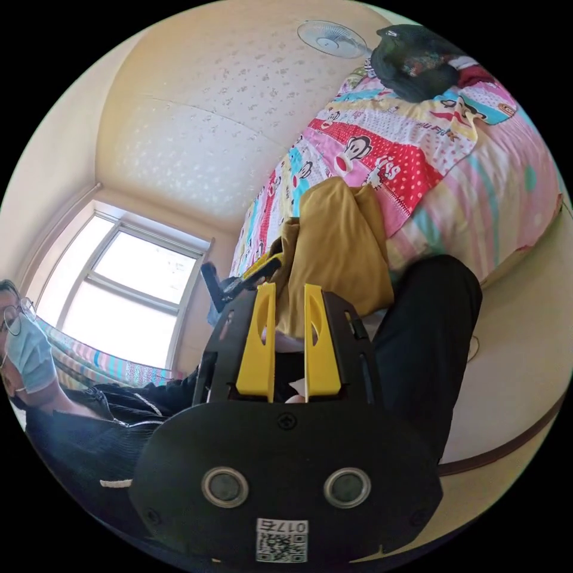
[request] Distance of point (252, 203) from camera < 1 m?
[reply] No
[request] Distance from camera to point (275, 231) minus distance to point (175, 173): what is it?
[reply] Approximately -0.62 m
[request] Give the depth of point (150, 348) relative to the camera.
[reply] Approximately 1.22 m
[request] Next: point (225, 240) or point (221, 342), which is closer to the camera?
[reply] Point (221, 342)
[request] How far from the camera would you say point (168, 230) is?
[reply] Approximately 1.65 m
